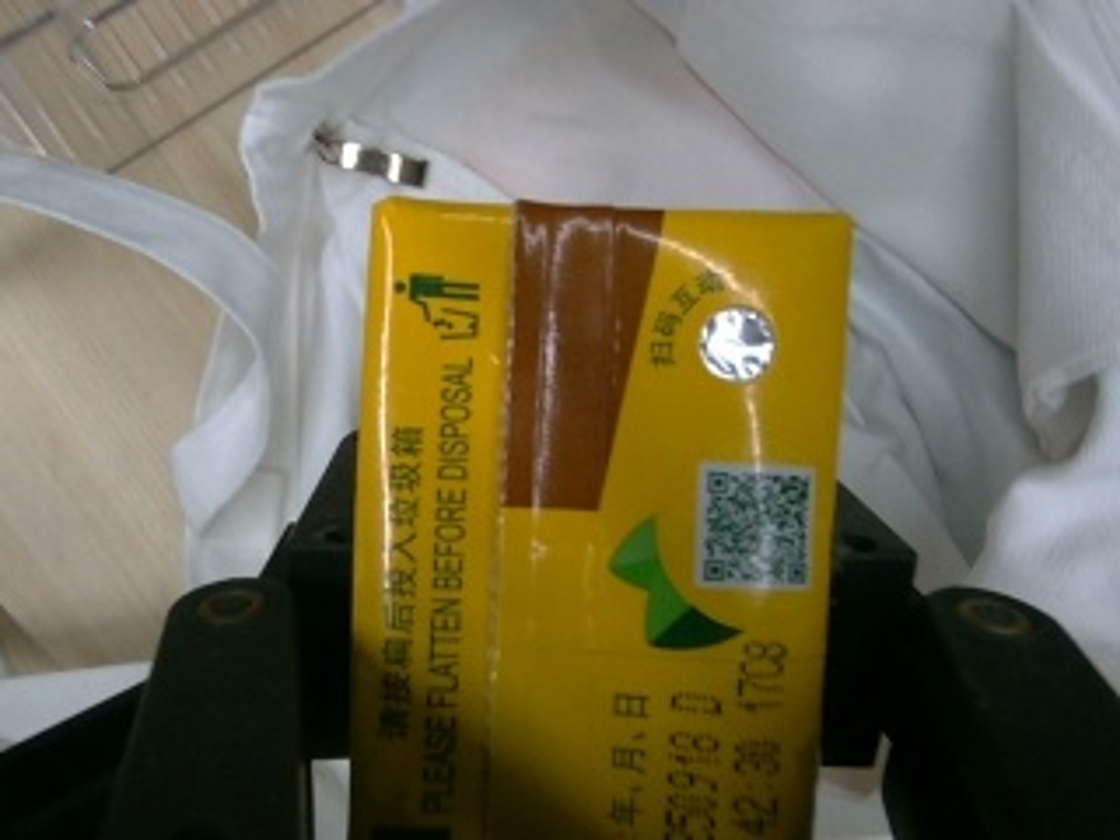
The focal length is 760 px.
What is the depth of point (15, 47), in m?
0.233
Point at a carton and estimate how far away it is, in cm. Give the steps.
Location: (607, 505)
Opposite edges: (356, 517), (832, 535)
Size in pixels = √((832 − 356)² + (535 − 517)²) = 476 px
Real size ≈ 4.3 cm
Distance from the camera = focal length × real size ÷ size in pixels = 760 × 4.3 ÷ 476 = 6.9 cm
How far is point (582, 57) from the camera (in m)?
0.215
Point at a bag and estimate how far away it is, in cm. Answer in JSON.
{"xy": [1079, 264], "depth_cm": 15.1}
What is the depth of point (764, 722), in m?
0.069
